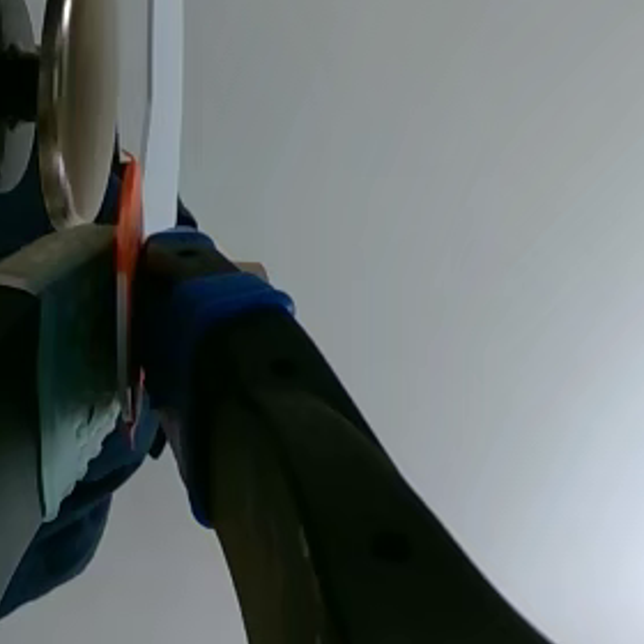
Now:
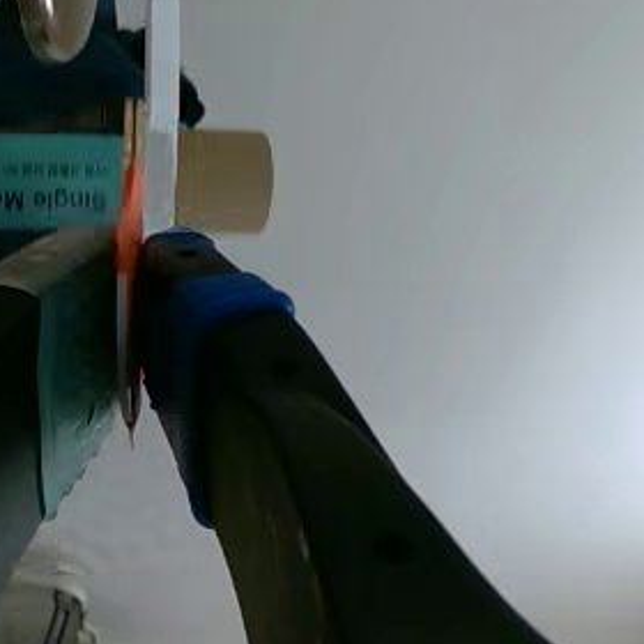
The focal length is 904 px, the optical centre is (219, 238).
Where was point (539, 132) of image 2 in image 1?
[531, 259]
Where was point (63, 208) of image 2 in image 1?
hidden
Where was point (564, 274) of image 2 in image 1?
[564, 400]
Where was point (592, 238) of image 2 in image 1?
[589, 363]
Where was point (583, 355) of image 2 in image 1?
[587, 483]
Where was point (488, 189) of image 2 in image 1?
[484, 316]
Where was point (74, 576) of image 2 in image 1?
out of view
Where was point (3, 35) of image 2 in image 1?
hidden
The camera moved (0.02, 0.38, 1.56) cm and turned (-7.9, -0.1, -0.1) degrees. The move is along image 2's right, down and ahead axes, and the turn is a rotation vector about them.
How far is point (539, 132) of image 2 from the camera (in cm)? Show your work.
Match in image 1: (531, 259)
Lens distortion: small
Corrected for the turn = (531, 259) rotated by (7.9, 0.1, 0.1) degrees = (535, 134)
Disparity in x = 535 − 539 = -4 px, too small to triangulate
Depth ≈ 111.0 cm
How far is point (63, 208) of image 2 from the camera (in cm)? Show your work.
Match in image 1: hidden, so can't triangulate
Depth ≈ 61.9 cm
